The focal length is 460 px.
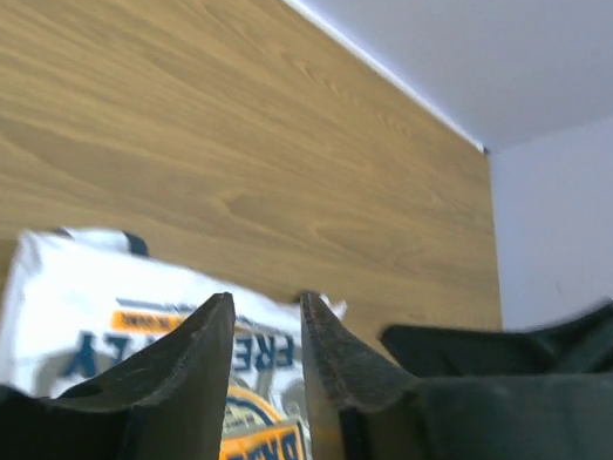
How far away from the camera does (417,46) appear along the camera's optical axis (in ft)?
1.88

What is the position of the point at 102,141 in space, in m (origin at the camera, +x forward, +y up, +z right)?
(0.305, 0.060, -0.138)

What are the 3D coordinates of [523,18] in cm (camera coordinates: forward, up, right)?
(52.6, 23.3, 23.9)

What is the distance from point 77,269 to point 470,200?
62.2cm

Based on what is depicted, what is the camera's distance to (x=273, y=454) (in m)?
0.32

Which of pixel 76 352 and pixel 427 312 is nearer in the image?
pixel 76 352

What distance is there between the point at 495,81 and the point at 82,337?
1.996 ft

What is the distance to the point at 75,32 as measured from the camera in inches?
12.08

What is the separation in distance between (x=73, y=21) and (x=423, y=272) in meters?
0.46

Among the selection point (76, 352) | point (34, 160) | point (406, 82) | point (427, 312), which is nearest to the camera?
point (76, 352)

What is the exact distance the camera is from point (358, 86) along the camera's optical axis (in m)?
0.55

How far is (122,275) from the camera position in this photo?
0.26 m

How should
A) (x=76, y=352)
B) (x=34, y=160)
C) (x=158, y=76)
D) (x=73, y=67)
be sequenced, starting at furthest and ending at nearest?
(x=158, y=76) → (x=73, y=67) → (x=34, y=160) → (x=76, y=352)

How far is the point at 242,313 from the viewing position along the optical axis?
0.32 m

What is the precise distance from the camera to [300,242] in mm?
428

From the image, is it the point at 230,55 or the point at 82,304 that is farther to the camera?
the point at 230,55

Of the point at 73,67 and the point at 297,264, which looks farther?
the point at 297,264

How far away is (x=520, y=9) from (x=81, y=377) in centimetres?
54.8

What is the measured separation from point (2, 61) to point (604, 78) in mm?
685

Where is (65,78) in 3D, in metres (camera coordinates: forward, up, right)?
(0.295, 0.099, -0.158)

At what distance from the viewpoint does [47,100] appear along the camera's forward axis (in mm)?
284

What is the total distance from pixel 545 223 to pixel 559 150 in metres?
0.12

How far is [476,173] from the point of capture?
769 millimetres
